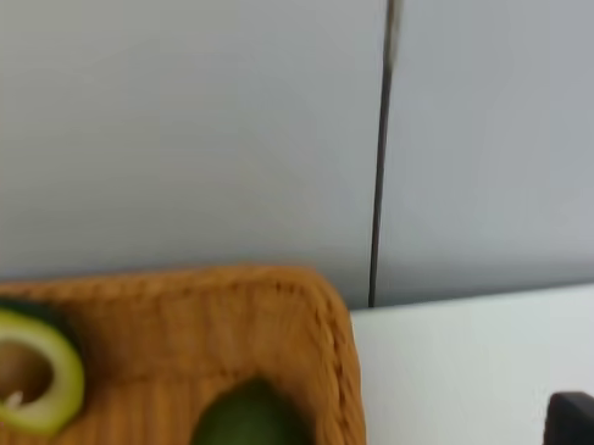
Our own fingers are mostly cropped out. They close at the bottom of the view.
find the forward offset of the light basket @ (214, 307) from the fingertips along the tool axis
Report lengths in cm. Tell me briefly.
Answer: Roughly 24.4 centimeters ahead of the tips.
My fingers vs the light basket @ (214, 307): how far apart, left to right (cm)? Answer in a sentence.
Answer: I'd say 0.9 centimeters to the left.
